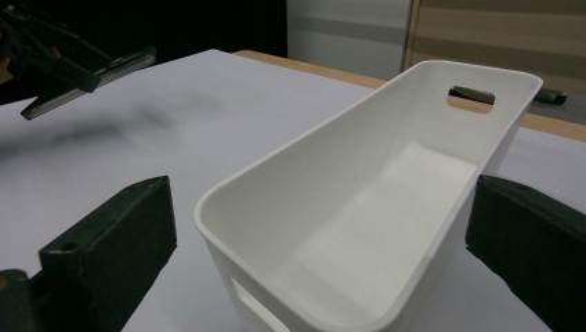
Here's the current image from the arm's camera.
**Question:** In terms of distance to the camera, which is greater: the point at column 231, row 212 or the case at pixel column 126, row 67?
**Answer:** The case at pixel column 126, row 67.

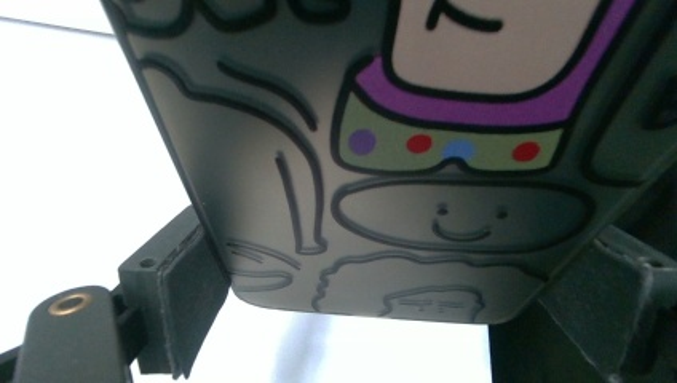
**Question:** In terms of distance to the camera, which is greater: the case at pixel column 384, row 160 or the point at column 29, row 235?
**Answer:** The point at column 29, row 235.

